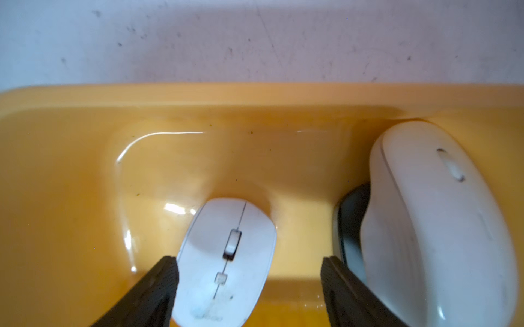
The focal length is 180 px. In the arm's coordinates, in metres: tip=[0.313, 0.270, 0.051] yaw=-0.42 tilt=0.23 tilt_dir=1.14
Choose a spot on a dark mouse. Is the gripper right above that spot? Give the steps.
Dark mouse: pixel (350, 226)
Going straight down, the gripper lands at: (257, 246)
Offset right in the image ≈ 0.057 m
Offset up in the image ≈ 0.009 m
Image right, in the arm's axes = (cos(yaw), sin(yaw)) = (cos(-0.42), sin(-0.42)) = (0.913, -0.408)
Image up, in the arm's axes = (-sin(yaw), cos(yaw)) = (0.408, 0.913)
Move = offset right × image right + offset up × image up = 0.057 × (0.913, -0.408) + 0.009 × (0.408, 0.913) = (0.056, -0.015) m
New position = tip + move = (0.313, 0.270) + (0.056, -0.015) = (0.369, 0.255) m
Length of the move = √(0.056² + (-0.015)²) = 0.058 m
Lined up (within 0.02 m)? 0.058 ≥ 0.02, so no
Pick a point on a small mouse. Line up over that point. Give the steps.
Small mouse: pixel (227, 255)
Going straight down, the gripper lands at: (257, 246)
Offset right in the image ≈ -0.018 m
Offset up in the image ≈ -0.004 m
Image right, in the arm's axes = (cos(yaw), sin(yaw)) = (cos(-0.42), sin(-0.42)) = (0.913, -0.408)
Image up, in the arm's axes = (-sin(yaw), cos(yaw)) = (0.408, 0.913)
Move = offset right × image right + offset up × image up = -0.018 × (0.913, -0.408) + (-0.004) × (0.408, 0.913) = (-0.018, 0.004) m
New position = tip + move = (0.313, 0.270) + (-0.018, 0.004) = (0.295, 0.274) m
Length of the move = √((-0.018)² + 0.004²) = 0.018 m
Lined up before the move (within 0.02 m)? 0.018 < 0.02, so yes
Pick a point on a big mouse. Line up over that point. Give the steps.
Big mouse: pixel (425, 226)
Going straight down, the gripper lands at: (257, 246)
Offset right in the image ≈ 0.072 m
Offset up in the image ≈ 0.029 m
Image right, in the arm's axes = (cos(yaw), sin(yaw)) = (cos(-0.42), sin(-0.42)) = (0.913, -0.408)
Image up, in the arm's axes = (-sin(yaw), cos(yaw)) = (0.408, 0.913)
Move = offset right × image right + offset up × image up = 0.072 × (0.913, -0.408) + 0.029 × (0.408, 0.913) = (0.078, -0.003) m
New position = tip + move = (0.313, 0.270) + (0.078, -0.003) = (0.391, 0.267) m
Length of the move = √(0.078² + (-0.003)²) = 0.078 m
Lined up before the move (within 0.02 m)? 0.078 ≥ 0.02, so no
